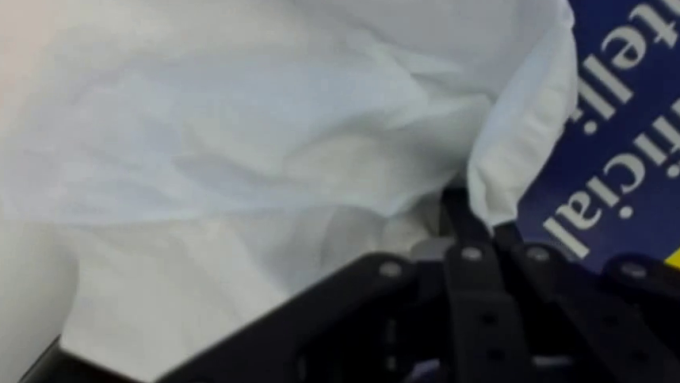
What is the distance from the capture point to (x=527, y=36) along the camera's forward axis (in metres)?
0.144

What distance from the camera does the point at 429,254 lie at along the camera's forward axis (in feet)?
0.485

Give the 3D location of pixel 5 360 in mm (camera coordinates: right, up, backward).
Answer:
(-144, -72, -260)

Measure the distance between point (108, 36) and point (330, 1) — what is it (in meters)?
0.060

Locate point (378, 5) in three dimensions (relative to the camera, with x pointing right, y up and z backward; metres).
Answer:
(0.010, 0.048, -0.149)

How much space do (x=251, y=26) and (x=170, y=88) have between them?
29mm

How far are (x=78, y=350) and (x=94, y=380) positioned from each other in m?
0.013

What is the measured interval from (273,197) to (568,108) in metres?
0.085

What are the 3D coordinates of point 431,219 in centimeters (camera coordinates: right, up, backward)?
(2.6, -0.8, -16.7)

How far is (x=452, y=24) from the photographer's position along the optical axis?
0.487 feet

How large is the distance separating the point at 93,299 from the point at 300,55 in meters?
0.102

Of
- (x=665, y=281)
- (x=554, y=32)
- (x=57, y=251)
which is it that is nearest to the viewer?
(x=665, y=281)

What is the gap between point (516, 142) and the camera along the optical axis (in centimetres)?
14.7

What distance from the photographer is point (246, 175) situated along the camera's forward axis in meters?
0.169

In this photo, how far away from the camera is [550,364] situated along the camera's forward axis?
0.097 metres

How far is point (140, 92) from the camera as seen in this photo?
16.2cm

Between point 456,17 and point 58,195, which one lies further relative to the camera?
point 58,195

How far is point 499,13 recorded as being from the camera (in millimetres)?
145

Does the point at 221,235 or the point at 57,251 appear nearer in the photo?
the point at 221,235

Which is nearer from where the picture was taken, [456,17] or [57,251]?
[456,17]

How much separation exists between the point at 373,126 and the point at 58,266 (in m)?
0.154

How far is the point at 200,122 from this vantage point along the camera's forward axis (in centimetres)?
16.4

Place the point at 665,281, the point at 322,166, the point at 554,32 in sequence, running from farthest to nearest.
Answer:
the point at 322,166 > the point at 554,32 > the point at 665,281
